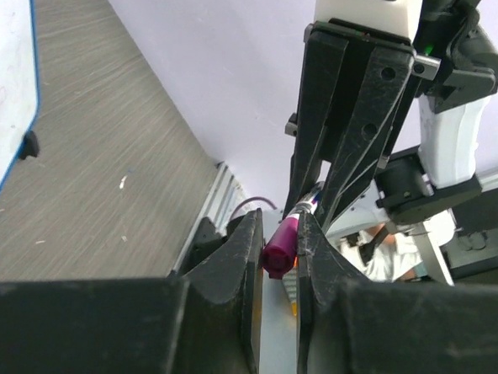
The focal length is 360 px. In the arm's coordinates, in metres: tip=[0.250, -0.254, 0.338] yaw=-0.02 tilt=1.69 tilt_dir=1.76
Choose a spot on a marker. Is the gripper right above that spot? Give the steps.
Marker: at (281, 248)
Spot straight below the gripper: left of the picture
Gap right in the picture ~ -0.007 m, ignoring height (the point only appears right of the landing spot because of the viewpoint)
Gap up in the picture ~ -0.025 m
Picture right, in the arm's axes = (cos(yaw), sin(yaw)) = (cos(-0.02), sin(-0.02)) = (1.000, -0.020)
Picture up, in the arm's axes = (-sin(yaw), cos(yaw)) = (0.020, 1.000)
Move = gap right * picture right + gap up * picture up = -0.007 * (1.000, -0.020) + (-0.025) * (0.020, 1.000) = (-0.007, -0.025) m
New position = tip + move = (0.250, -0.254) + (-0.007, -0.025) = (0.243, -0.279) m
Length of the move = sqrt((-0.007)**2 + (-0.025)**2) = 0.026 m
Lined up (within 0.02 m)? 0.026 >= 0.02, so no
